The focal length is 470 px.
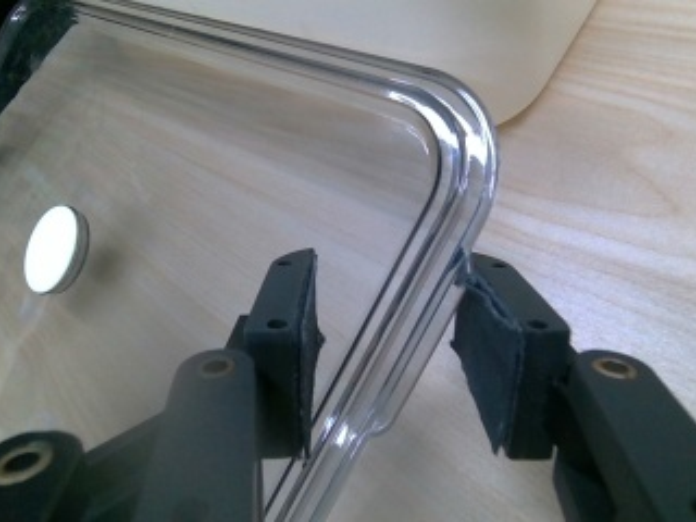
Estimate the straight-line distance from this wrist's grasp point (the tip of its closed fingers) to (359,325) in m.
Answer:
0.021

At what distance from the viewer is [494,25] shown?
11.2 cm

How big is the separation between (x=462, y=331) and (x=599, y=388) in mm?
37

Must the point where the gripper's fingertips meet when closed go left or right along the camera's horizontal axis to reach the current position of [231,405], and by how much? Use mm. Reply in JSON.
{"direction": "left", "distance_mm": 24}

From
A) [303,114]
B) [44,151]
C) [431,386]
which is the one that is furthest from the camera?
[44,151]

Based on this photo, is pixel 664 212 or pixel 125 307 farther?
pixel 125 307

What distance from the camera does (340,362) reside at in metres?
0.126

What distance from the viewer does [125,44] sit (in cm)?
27.3

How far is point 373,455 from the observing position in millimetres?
108

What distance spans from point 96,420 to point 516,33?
183 mm

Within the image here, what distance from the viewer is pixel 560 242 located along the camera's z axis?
0.415 ft

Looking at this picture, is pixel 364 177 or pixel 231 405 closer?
pixel 231 405

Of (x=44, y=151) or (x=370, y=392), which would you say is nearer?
(x=370, y=392)

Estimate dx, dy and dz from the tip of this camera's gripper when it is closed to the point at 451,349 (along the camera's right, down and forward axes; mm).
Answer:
(15, 14, -3)

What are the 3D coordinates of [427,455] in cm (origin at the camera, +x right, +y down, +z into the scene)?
(2.0, 4.9, 11.9)

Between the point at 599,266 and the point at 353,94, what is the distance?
0.341 feet

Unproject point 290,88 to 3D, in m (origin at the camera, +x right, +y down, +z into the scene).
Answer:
(-0.024, -0.071, 0.193)

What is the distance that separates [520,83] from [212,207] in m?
0.121

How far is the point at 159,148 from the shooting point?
22.0cm

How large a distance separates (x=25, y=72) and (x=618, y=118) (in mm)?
360

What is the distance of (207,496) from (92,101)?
28.0cm

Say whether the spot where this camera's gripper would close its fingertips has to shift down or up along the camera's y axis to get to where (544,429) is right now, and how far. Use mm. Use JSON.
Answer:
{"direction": "down", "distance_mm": 20}

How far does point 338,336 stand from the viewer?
132mm

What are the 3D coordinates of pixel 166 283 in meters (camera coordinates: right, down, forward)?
(-0.070, 0.009, 0.181)

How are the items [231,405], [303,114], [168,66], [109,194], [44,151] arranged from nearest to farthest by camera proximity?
[231,405] → [303,114] → [109,194] → [168,66] → [44,151]

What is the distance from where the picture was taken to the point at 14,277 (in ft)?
0.755

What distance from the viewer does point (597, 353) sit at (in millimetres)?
72
